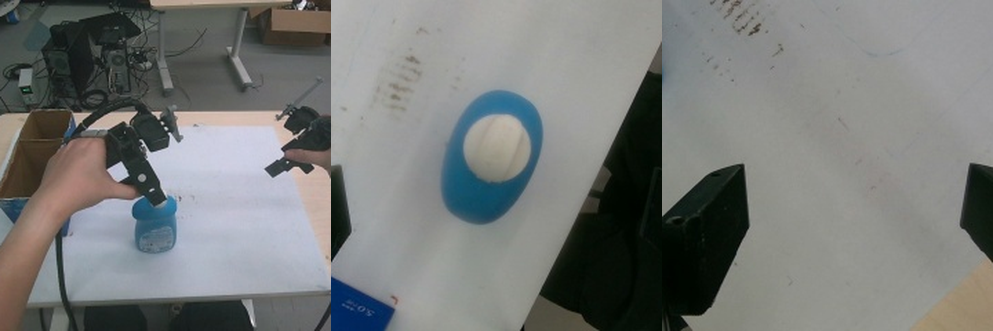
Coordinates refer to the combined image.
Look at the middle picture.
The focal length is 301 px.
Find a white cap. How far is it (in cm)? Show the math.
Location: (497, 146)
Opposite edges: (463, 149), (530, 149)
Size in pixels = 530 − 463 = 67 px
Physical size ≈ 3.2 cm
Depth = focal length × physical size ÷ size in pixels = 301 × 3.2 ÷ 67 = 14.4 cm
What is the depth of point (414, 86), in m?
0.334
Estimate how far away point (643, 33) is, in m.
0.321
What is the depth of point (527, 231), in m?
0.336
